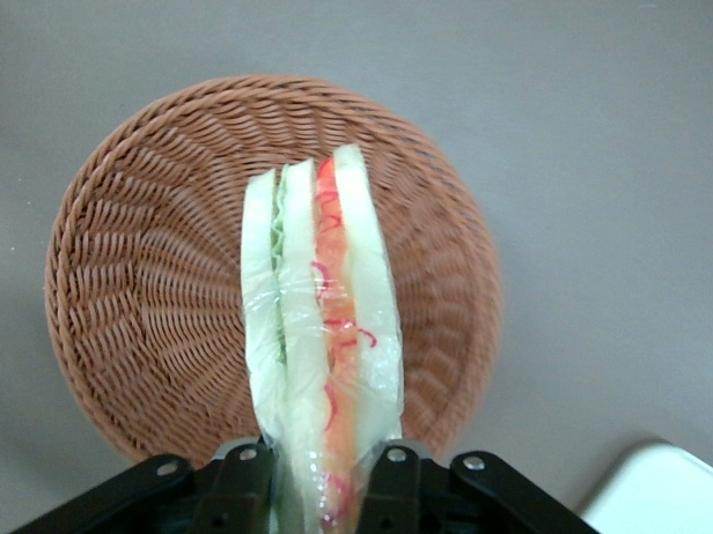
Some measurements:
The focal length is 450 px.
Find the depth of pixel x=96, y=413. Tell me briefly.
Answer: 302 mm, roughly.
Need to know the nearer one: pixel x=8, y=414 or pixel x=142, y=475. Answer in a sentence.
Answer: Pixel x=142, y=475 is closer to the camera.
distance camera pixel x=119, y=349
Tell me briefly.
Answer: Around 324 mm.
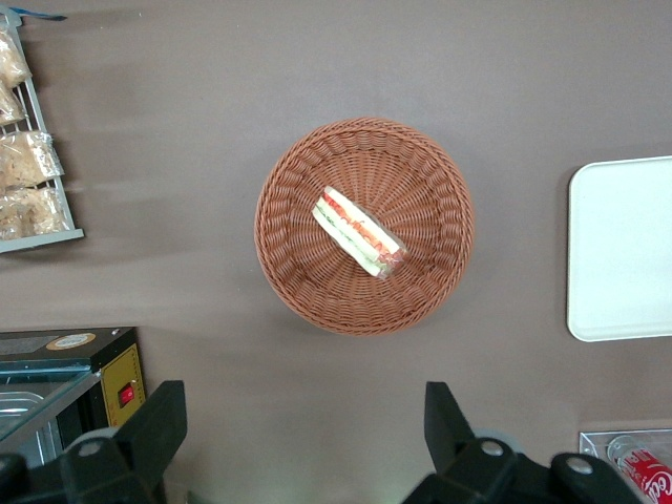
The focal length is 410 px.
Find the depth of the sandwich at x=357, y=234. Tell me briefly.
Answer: 501 mm, roughly.
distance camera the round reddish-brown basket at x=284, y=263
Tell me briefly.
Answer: Around 582 mm.
